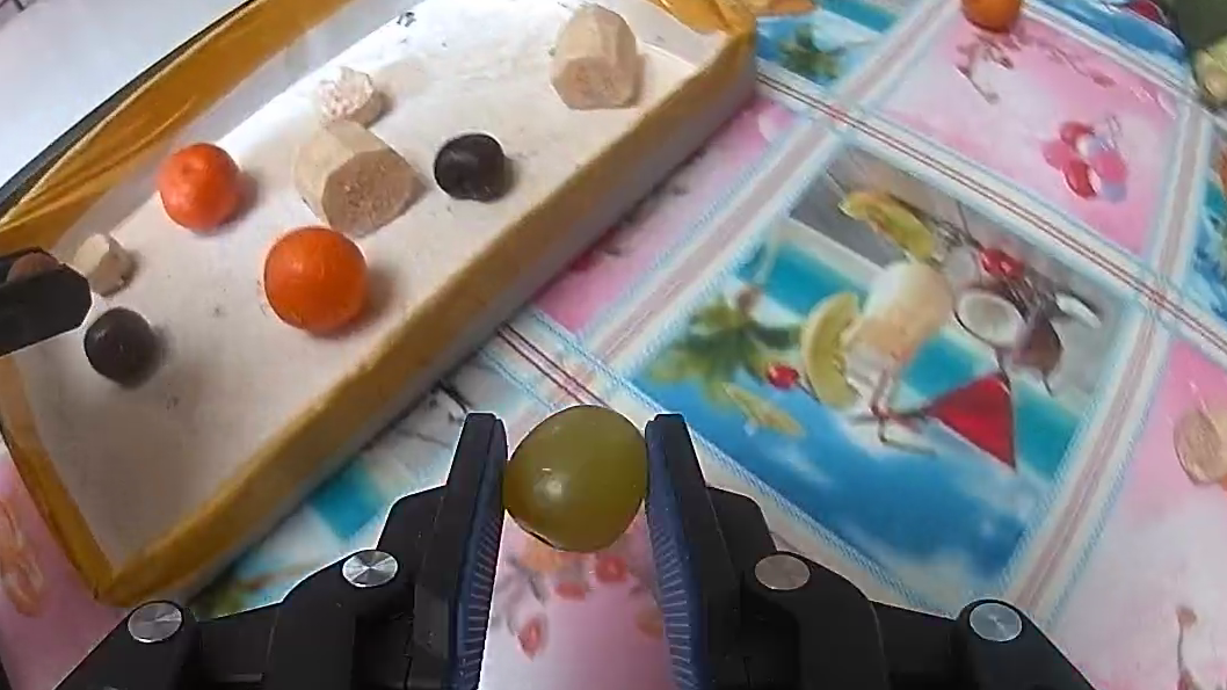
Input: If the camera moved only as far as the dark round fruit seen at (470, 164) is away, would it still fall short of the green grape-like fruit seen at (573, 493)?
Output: no
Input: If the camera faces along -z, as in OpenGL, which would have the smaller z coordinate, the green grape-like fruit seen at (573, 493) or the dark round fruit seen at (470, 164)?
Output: the dark round fruit
